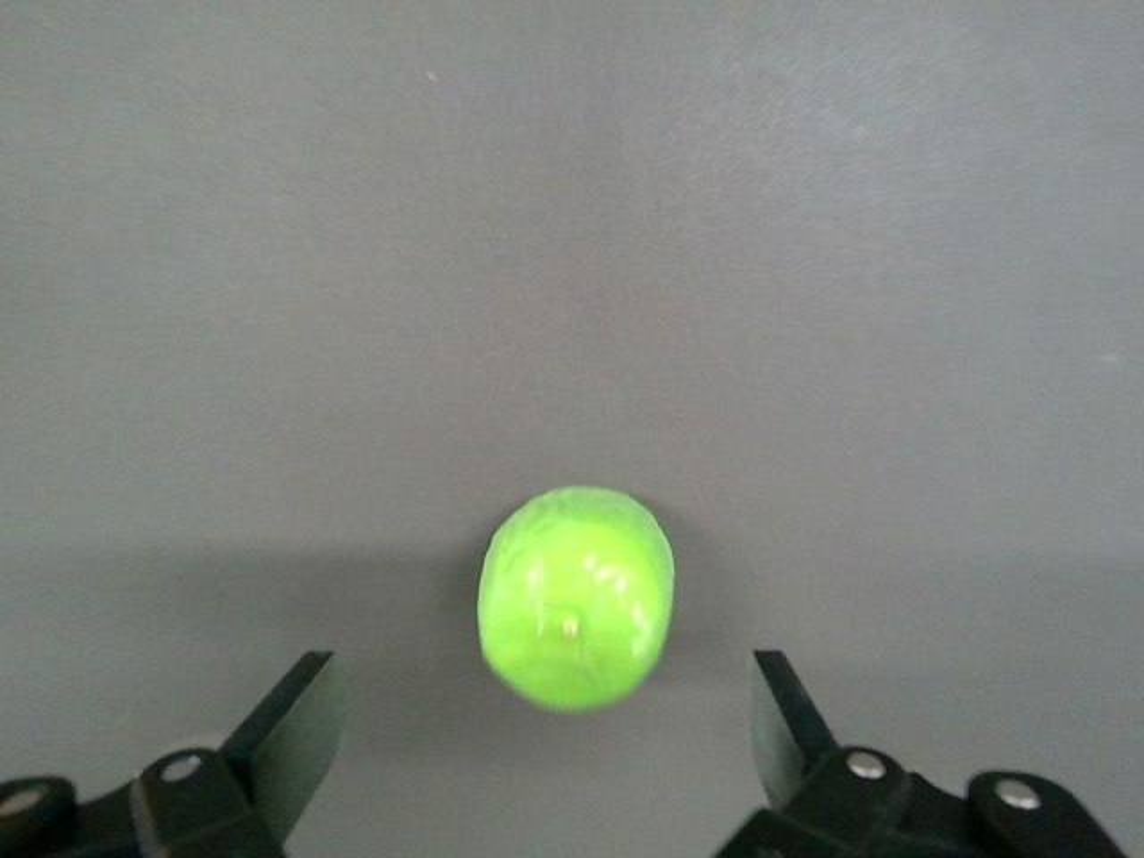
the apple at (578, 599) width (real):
7 centimeters
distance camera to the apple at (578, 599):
23 centimeters
